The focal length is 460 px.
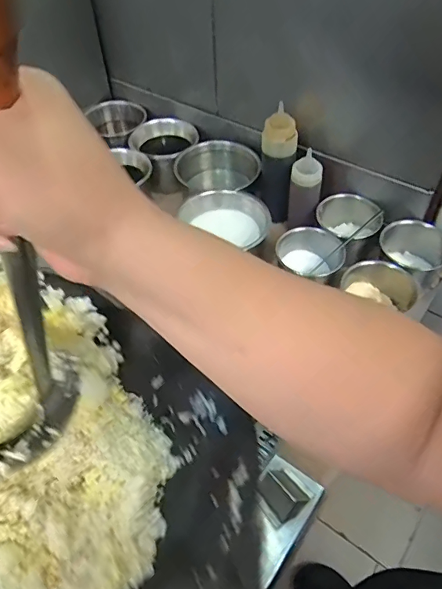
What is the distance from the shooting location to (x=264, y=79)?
35.57 inches

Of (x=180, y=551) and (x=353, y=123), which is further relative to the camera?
(x=353, y=123)

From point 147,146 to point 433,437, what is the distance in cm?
96.0

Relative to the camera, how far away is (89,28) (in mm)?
1051

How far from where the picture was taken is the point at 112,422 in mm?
608

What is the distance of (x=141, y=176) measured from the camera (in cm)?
98.8

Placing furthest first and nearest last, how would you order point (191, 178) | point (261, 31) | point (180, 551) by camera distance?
point (191, 178) > point (261, 31) > point (180, 551)

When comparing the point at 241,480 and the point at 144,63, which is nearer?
the point at 241,480

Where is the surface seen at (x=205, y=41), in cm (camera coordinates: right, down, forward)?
(-3.2, -50.2, 91.9)

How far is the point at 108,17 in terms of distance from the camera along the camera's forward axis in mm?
1017

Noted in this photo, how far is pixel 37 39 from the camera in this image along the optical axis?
1094 mm

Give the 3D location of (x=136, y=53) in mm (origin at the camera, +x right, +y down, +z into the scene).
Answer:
(-190, -544, 1043)

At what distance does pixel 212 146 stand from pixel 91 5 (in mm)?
421

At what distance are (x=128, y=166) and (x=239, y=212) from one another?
0.285 m

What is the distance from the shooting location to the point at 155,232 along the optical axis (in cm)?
23.5

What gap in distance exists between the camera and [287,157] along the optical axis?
2.758 ft

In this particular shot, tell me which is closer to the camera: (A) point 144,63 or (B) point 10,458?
(B) point 10,458

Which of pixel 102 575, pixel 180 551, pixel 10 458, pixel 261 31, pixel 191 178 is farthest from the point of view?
pixel 191 178

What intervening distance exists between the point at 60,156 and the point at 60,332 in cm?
39.7

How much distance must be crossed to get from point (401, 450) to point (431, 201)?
680mm

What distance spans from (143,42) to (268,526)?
3.204 feet

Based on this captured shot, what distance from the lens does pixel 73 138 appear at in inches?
8.46

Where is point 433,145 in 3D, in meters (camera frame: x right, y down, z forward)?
(0.396, -0.279, 0.864)
